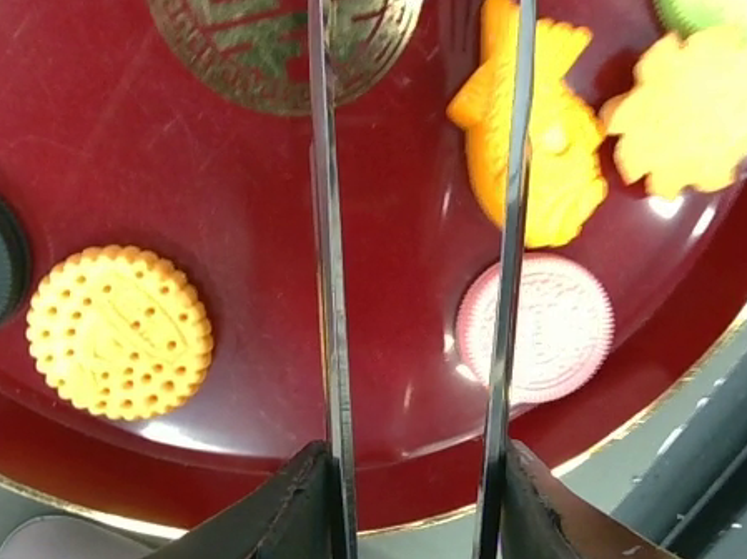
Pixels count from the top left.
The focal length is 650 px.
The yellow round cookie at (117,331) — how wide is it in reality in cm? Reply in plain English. Looks like 4.7 cm.
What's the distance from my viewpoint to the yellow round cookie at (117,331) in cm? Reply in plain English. I'd estimate 17.2 cm.
